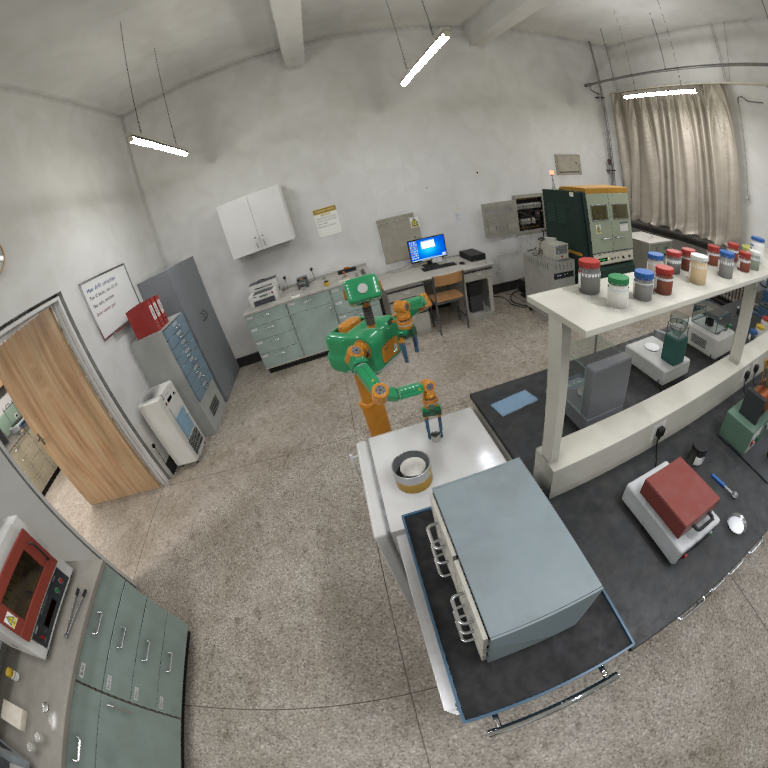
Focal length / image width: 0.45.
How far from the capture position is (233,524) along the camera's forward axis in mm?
2378

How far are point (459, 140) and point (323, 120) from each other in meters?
1.809

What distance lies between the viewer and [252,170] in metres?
3.549

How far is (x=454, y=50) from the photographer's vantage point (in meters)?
3.034

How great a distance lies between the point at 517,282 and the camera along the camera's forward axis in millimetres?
4970

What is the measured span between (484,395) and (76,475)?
13.295 feet

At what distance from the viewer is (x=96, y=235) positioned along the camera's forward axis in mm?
2387

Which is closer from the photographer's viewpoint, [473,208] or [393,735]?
[393,735]

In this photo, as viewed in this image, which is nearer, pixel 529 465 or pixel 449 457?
pixel 529 465

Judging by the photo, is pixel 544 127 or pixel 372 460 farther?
pixel 544 127

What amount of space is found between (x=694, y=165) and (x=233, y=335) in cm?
720.2

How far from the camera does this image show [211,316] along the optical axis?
4172 mm

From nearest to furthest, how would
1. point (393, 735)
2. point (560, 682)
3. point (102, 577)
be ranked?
point (560, 682) → point (393, 735) → point (102, 577)

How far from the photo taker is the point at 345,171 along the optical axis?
3.790 metres

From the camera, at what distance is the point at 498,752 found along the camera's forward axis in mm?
836

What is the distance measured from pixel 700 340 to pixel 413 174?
3.856 m

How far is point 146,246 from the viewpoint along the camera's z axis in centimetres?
339.8

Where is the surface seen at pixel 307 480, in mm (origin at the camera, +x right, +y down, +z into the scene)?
(-613, 773, 2648)

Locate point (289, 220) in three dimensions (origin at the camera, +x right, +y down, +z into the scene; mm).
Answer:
(-1164, -2014, 3820)

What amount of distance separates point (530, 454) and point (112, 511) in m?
3.907

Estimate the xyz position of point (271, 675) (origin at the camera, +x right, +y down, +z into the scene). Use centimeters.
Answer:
(-62.1, 161.0, 135.6)

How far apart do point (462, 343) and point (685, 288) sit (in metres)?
3.238

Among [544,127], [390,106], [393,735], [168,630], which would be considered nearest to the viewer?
[393,735]
